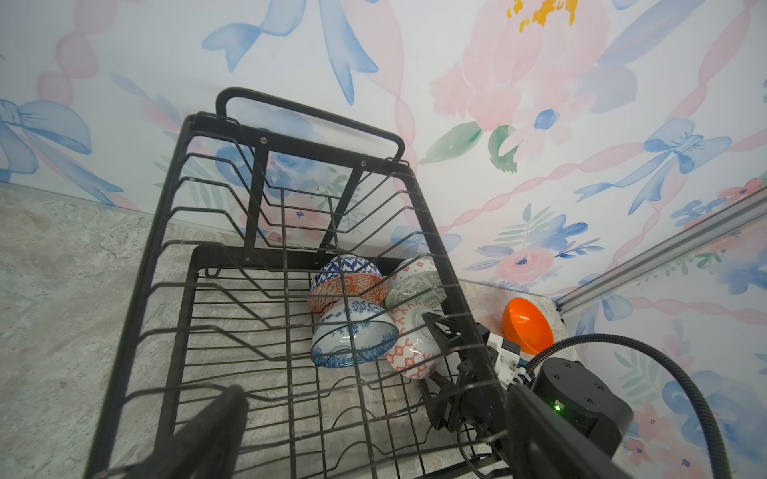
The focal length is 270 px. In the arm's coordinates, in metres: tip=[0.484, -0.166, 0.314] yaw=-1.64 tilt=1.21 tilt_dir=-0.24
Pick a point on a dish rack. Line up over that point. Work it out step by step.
Dish rack: pixel (414, 433)
Spot straight below the gripper: (265, 466)
Gap right in the image ≈ 0.181 m
Gap up in the image ≈ 0.035 m
Image right, in the arm's axes = (cos(yaw), sin(yaw)) = (cos(-1.64), sin(-1.64)) = (-0.069, -0.998)
Image up, in the arm's axes = (-sin(yaw), cos(yaw)) = (0.998, -0.069)
Move = gap right * image right + gap up * image up = 0.181 * (-0.069, -0.998) + 0.035 * (0.998, -0.069) = (0.022, -0.183) m
Target = tip + move = (0.484, -0.166) + (0.022, -0.183) = (0.506, -0.349) m
Distance to move = sqrt(0.022^2 + (-0.183)^2) = 0.184 m
Lined up before the move (within 0.02 m)? 0.184 >= 0.02, so no
